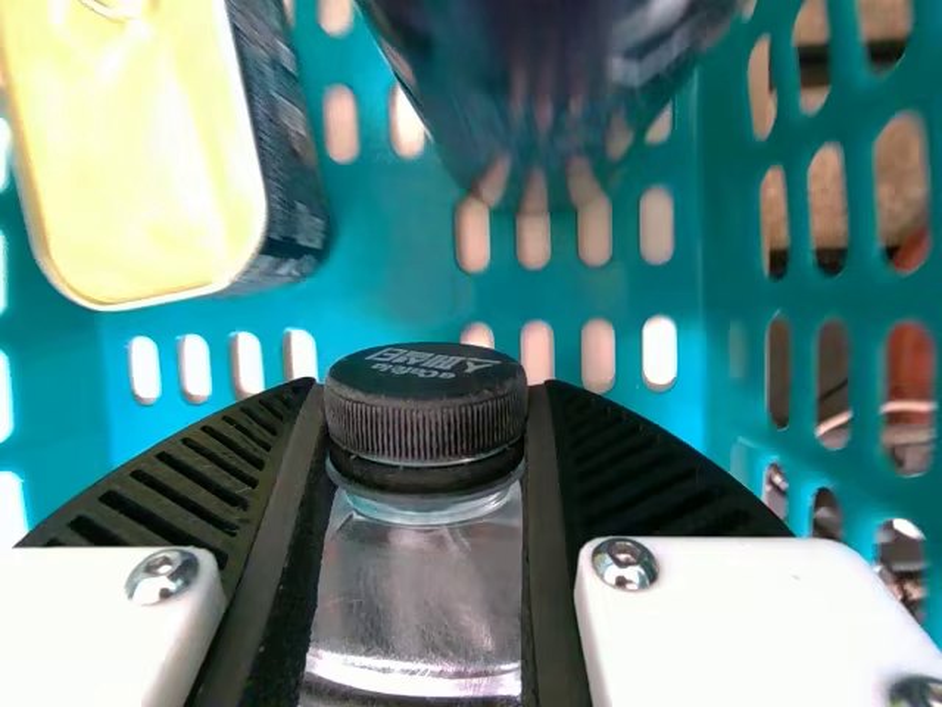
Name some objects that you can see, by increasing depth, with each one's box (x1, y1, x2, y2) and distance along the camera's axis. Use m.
- dark glossy container: [359, 0, 740, 211], 0.071 m
- yellow tin can: [0, 0, 266, 309], 0.127 m
- teal plastic basket: [0, 0, 942, 639], 0.161 m

